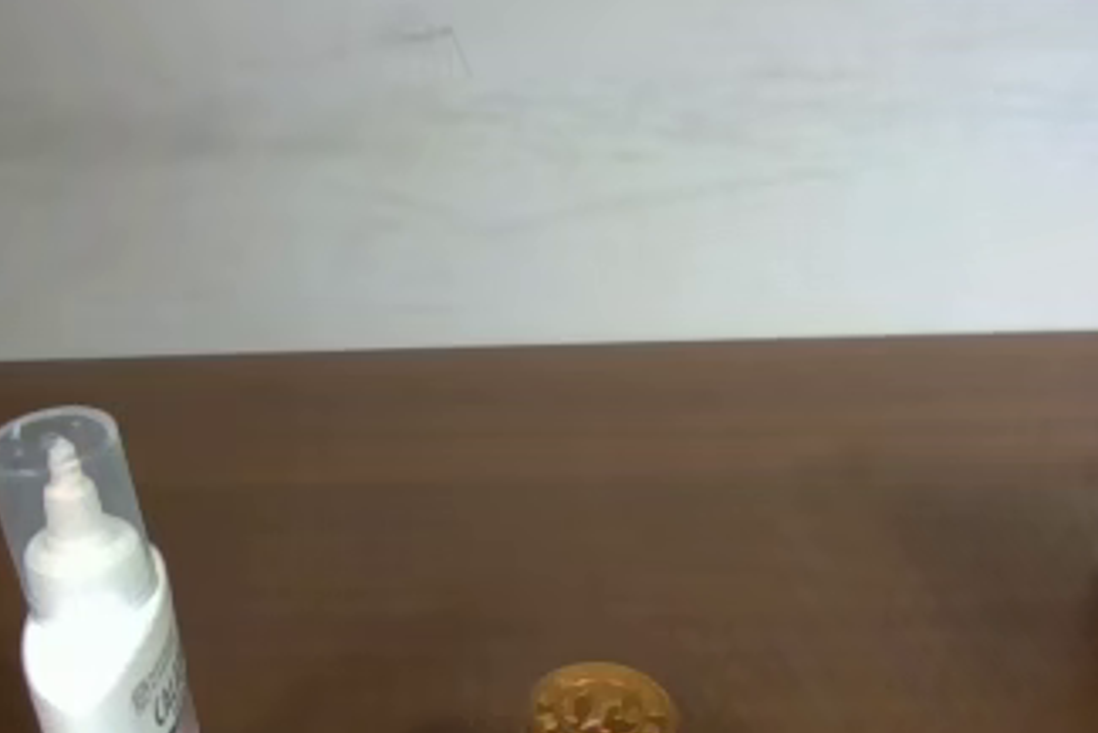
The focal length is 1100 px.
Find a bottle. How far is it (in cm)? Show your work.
Location: (103, 650)
Endpoints: (33, 692), (182, 660)
Span in pixels = √((182 − 33)² + (692 − 660)²) = 152 px
Physical span ≈ 3.3 cm
Distance = focal length × physical span ÷ span in pixels = 1100 × 3.3 ÷ 152 = 23.9 cm
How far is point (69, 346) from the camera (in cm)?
63.2
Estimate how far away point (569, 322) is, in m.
0.620
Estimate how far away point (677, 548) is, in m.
0.444
